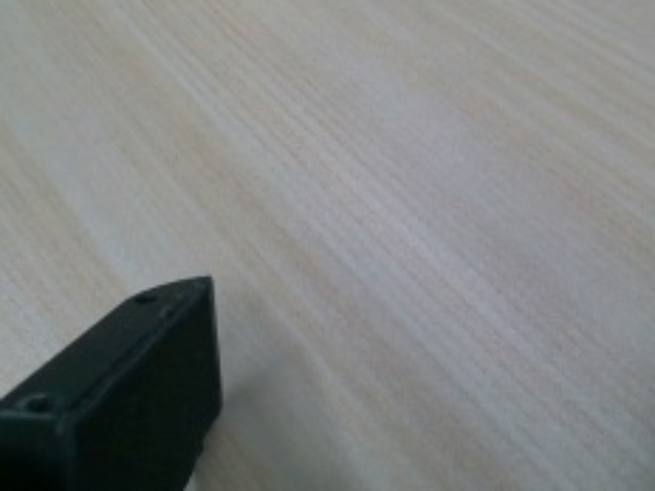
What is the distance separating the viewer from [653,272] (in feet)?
0.341

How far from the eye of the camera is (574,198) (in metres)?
0.114

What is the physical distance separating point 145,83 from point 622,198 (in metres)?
0.104

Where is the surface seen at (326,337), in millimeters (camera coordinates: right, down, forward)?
(0, 16, 107)

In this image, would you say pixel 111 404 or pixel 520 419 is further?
pixel 520 419

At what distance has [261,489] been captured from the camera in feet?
0.314

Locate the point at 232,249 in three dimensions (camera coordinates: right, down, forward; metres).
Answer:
(-0.017, 0.001, 0.118)

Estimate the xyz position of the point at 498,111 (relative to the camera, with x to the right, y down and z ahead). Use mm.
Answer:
(36, -28, 127)

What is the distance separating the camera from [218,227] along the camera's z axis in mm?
121

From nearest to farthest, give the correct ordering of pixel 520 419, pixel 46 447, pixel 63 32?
pixel 46 447 → pixel 520 419 → pixel 63 32

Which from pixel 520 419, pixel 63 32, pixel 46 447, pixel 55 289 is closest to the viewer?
pixel 46 447

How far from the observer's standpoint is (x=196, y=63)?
144 millimetres

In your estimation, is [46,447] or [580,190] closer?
[46,447]

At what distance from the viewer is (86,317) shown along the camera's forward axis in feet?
0.377

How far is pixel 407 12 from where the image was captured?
0.145 m

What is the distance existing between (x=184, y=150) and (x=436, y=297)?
0.199ft

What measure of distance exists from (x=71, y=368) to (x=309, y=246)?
5.6 centimetres

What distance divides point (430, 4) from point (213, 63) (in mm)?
52

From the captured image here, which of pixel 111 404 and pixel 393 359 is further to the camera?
pixel 393 359

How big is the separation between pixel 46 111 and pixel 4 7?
0.038 metres

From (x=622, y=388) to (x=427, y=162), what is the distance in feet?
0.185

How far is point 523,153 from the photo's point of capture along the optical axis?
0.120m

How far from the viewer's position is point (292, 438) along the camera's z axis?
3.89 inches
